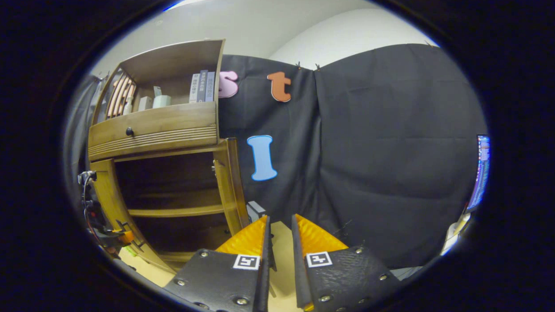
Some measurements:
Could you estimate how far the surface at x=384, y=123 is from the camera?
approximately 55.7 cm
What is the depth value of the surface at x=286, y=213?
approximately 92.4 cm
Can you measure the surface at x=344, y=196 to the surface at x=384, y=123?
approximately 52.9 cm
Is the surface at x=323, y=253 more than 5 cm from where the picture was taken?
yes
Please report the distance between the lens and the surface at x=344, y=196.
approximately 77.1 cm
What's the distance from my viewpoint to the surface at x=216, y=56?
approximately 48.8 cm
